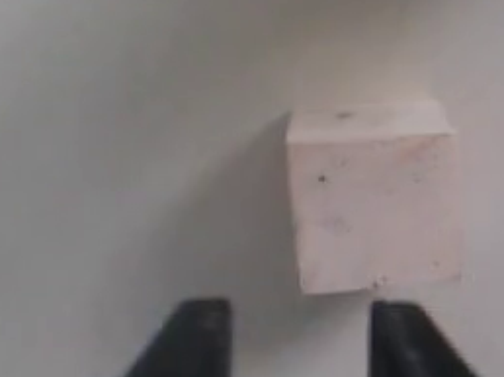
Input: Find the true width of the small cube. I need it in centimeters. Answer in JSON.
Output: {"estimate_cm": 3.9}
